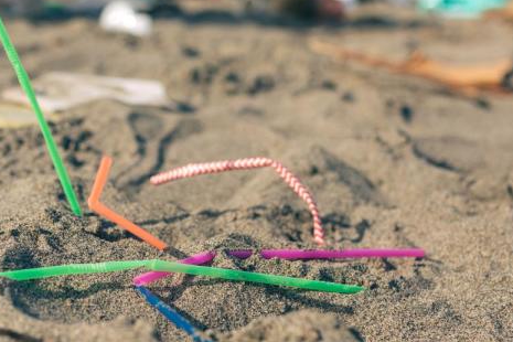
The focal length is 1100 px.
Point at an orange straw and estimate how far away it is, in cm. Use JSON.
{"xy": [114, 214], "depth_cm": 63.9}
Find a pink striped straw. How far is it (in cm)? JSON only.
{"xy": [244, 167], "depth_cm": 67.9}
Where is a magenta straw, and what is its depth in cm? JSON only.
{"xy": [343, 253], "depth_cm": 63.5}
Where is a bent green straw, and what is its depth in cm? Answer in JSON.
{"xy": [180, 269], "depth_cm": 58.0}
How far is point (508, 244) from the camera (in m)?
0.662
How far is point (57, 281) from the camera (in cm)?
57.9
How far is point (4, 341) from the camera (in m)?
0.517
